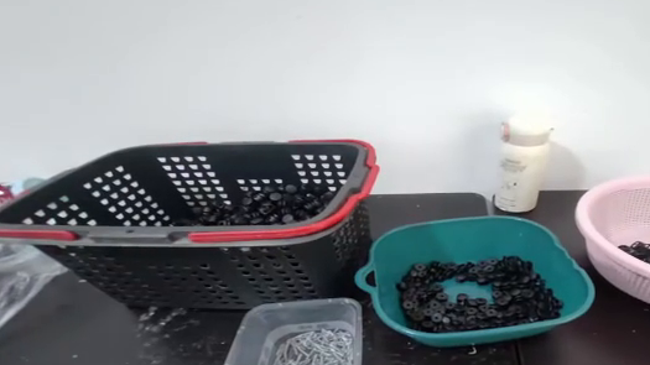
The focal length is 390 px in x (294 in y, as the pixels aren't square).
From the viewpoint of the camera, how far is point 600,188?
45.0cm

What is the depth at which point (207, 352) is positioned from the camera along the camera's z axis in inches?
17.25

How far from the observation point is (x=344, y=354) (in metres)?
0.364

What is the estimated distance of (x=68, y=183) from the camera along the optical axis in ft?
1.805

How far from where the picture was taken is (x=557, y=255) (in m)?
0.372

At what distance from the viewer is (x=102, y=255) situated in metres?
0.454

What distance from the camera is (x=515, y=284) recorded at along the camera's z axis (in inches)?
15.53

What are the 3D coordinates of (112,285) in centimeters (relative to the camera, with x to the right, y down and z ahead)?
(-23.4, 16.1, 49.9)

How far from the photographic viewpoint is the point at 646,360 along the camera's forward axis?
333 millimetres

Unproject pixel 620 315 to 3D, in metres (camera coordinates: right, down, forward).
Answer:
(0.331, 0.193, 0.354)

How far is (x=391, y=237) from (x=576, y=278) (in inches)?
8.74

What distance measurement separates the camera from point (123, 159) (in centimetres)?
61.8

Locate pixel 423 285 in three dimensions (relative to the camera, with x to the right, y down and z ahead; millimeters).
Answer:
(117, 163, 449)
